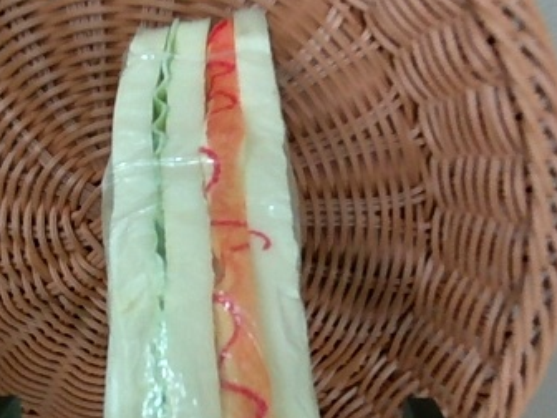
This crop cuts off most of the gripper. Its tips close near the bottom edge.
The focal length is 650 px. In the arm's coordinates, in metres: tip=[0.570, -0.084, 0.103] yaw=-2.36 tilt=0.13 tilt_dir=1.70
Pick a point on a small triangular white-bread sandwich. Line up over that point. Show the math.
Small triangular white-bread sandwich: pixel (208, 311)
Spot straight below the gripper: (217, 407)
Gap right in the image: about -0.002 m
Gap up in the image: about 0.028 m
Image right, in the arm's axes = (cos(yaw), sin(yaw)) = (cos(-2.36), sin(-2.36)) = (-0.710, -0.704)
Image up, in the arm's axes = (-sin(yaw), cos(yaw)) = (0.704, -0.710)
Move = gap right * image right + gap up * image up = -0.002 * (-0.710, -0.704) + 0.028 * (0.704, -0.710) = (0.021, -0.018) m
New position = tip + move = (0.570, -0.084) + (0.021, -0.018) = (0.591, -0.102) m
Distance to move = sqrt(0.021^2 + (-0.018)^2) = 0.028 m
Already lined up (within 0.02 m)? 0.028 >= 0.02, so no
